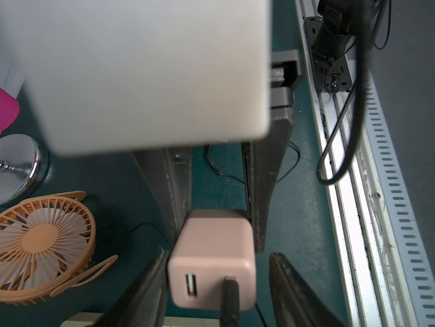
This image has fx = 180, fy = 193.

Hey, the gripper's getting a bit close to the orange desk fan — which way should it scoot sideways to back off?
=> right
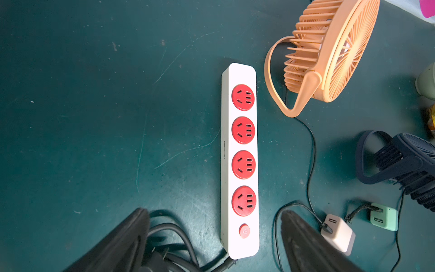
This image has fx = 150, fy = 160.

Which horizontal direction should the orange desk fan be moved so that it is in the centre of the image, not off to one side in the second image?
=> left
